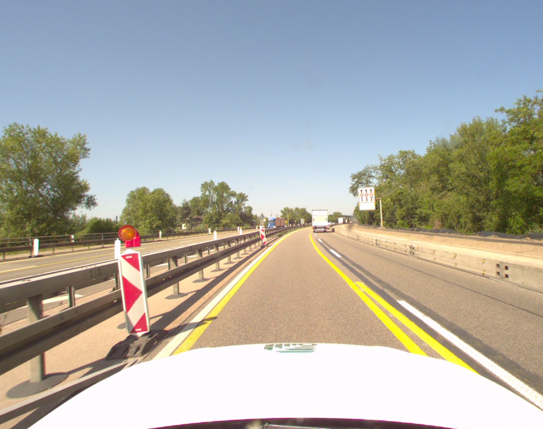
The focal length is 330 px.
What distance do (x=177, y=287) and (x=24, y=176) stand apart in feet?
104

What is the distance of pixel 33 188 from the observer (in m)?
34.7

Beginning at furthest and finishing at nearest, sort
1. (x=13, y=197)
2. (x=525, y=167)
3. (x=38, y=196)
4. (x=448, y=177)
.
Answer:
(x=448, y=177) → (x=38, y=196) → (x=13, y=197) → (x=525, y=167)

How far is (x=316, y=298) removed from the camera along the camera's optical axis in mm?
6470

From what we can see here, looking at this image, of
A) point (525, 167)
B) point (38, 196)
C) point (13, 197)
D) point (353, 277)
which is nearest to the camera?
point (353, 277)

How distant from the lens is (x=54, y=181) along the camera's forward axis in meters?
33.4

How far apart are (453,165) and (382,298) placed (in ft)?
233

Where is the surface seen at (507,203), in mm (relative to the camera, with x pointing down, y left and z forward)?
(-829, -17590, 23357)

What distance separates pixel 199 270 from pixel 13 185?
34348 mm

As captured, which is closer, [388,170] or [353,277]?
[353,277]

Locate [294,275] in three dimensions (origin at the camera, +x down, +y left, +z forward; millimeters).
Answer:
(1724, -713, 9268)

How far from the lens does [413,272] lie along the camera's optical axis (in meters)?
9.35

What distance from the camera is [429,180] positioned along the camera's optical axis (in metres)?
62.6

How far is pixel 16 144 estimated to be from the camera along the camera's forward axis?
29458mm

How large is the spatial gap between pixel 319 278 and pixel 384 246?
10.4m

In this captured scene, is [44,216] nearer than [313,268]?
No

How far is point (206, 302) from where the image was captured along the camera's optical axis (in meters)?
6.38

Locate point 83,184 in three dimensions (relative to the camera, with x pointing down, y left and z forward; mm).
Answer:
(-3353, 21437, 38540)

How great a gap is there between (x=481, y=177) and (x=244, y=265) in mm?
24797

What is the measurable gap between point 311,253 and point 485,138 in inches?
717

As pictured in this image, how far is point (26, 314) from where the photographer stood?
340cm

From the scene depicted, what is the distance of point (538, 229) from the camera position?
1996cm

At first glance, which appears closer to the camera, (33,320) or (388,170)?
(33,320)
